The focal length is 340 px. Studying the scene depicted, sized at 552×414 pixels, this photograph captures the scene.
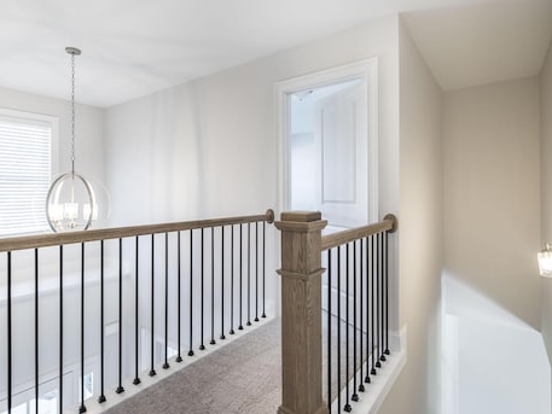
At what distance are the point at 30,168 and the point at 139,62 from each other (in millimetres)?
2250

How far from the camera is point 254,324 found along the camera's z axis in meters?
2.99

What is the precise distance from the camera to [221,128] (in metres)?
3.41

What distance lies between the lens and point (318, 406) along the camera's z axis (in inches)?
58.4

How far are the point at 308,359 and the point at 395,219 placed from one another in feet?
4.24

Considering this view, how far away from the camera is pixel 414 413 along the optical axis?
2.88 m

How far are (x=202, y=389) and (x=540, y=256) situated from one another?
2553 millimetres

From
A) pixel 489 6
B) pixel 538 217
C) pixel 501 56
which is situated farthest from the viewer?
pixel 538 217

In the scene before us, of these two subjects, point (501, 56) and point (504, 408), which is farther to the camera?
point (504, 408)

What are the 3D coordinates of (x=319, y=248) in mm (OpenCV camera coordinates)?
(186, 171, 1454)

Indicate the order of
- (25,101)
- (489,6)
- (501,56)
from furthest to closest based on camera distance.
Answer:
(25,101)
(501,56)
(489,6)

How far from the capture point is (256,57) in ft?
10.0

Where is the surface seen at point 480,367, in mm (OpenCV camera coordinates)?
(2508, 1959, 4255)

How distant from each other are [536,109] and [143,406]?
4.20m

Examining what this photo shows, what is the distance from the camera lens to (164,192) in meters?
4.05

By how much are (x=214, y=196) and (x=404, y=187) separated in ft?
6.25

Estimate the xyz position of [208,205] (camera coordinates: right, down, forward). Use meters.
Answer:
(-0.72, -0.02, 3.58)

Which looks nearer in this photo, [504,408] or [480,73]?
[480,73]

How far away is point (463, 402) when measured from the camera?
4.47 metres

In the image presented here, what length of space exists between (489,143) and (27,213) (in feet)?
18.1

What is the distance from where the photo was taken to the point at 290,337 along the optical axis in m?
1.44

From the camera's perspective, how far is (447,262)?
396 cm
